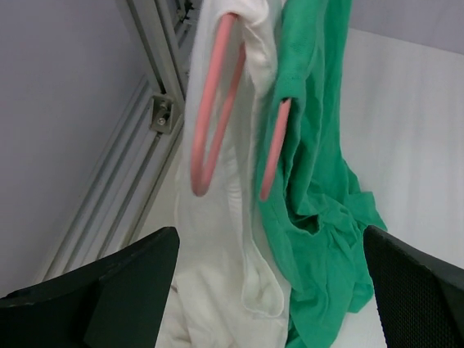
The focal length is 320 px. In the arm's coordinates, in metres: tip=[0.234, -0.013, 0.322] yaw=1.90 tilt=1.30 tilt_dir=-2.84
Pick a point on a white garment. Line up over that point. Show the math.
White garment: at (227, 336)
Going straight down, the gripper lands at: (254, 292)
Offset right in the image ≈ -0.029 m
Offset up in the image ≈ -0.041 m
Image right, in the arm's axes = (cos(yaw), sin(yaw)) = (cos(1.90), sin(1.90)) = (-0.323, 0.946)
Image up, in the arm's axes = (-sin(yaw), cos(yaw)) = (-0.946, -0.323)
Move = offset right · image right + offset up · image up = -0.029 · (-0.323, 0.946) + (-0.041) · (-0.946, -0.323) = (0.048, -0.014) m
New position = tip + move = (0.234, -0.013) + (0.048, -0.014) = (0.282, -0.027) m
Distance to move = √(0.048² + (-0.014)²) = 0.050 m
Lined up before moving (within 0.02 m)? 0.050 ≥ 0.02, so no
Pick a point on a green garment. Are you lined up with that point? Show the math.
Green garment: at (317, 213)
Going straight down, the gripper lands at: (254, 292)
Offset right in the image ≈ 0.068 m
Offset up in the image ≈ 0.086 m
Image right, in the arm's axes = (cos(yaw), sin(yaw)) = (cos(1.90), sin(1.90)) = (-0.323, 0.946)
Image up, in the arm's axes = (-sin(yaw), cos(yaw)) = (-0.946, -0.323)
Move = offset right · image right + offset up · image up = 0.068 · (-0.323, 0.946) + 0.086 · (-0.946, -0.323) = (-0.103, 0.037) m
New position = tip + move = (0.234, -0.013) + (-0.103, 0.037) = (0.131, 0.024) m
Distance to move = √((-0.103)² + 0.037²) = 0.109 m
Lined up (within 0.02 m)? 0.109 ≥ 0.02, so no
